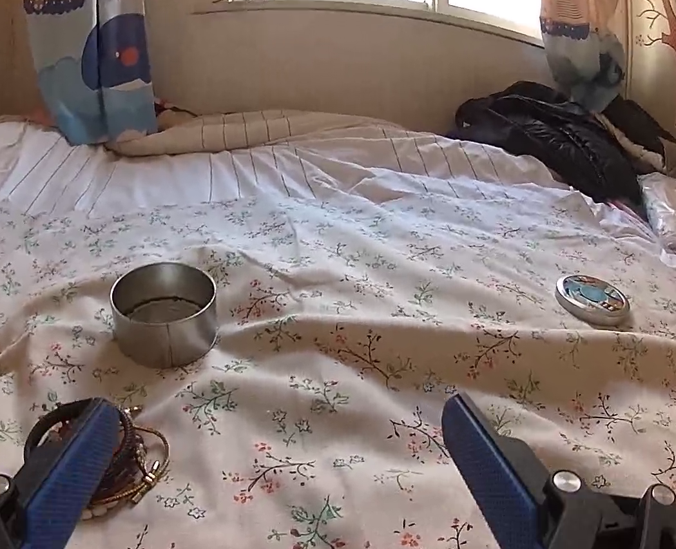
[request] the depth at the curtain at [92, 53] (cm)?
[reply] 76 centimeters
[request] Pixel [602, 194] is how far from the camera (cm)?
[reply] 76 centimeters
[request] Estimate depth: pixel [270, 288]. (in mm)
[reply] 386 millimeters
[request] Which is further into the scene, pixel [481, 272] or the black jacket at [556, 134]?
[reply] the black jacket at [556, 134]
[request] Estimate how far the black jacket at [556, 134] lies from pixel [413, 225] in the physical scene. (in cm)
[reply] 62 centimeters
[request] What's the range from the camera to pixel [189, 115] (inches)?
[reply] 41 inches
